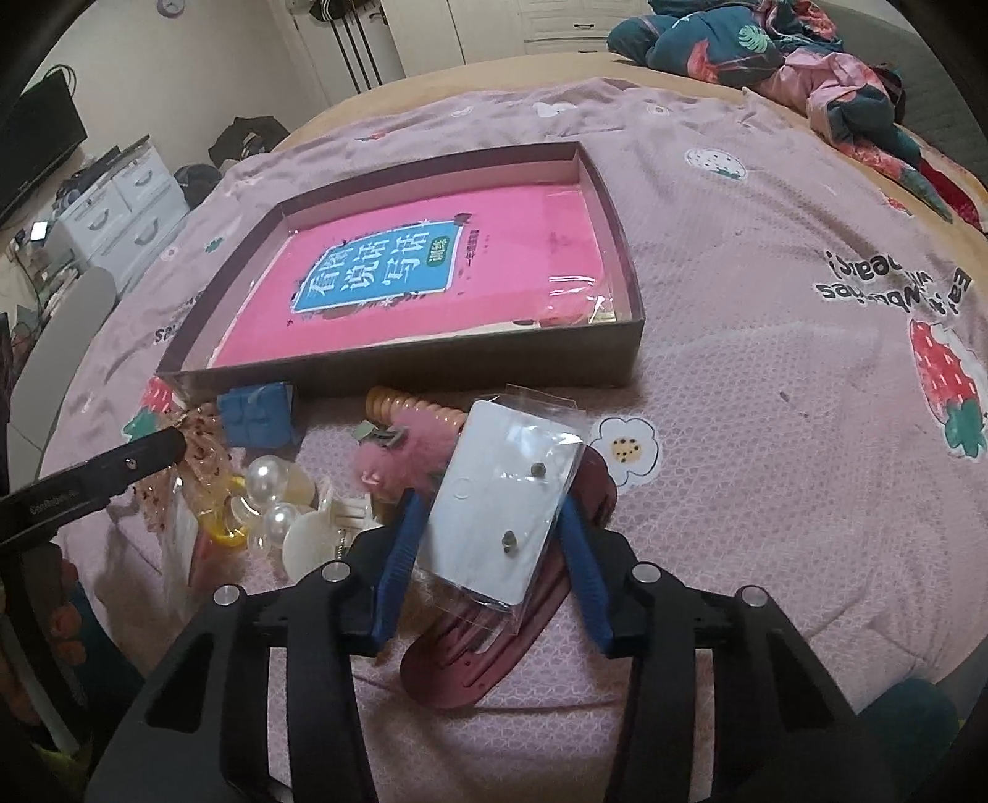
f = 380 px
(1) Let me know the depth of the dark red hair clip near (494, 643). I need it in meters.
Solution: 0.11 m
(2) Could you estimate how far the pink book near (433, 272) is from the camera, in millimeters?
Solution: 234 mm
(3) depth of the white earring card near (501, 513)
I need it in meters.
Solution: 0.12 m
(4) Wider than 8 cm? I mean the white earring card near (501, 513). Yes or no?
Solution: no
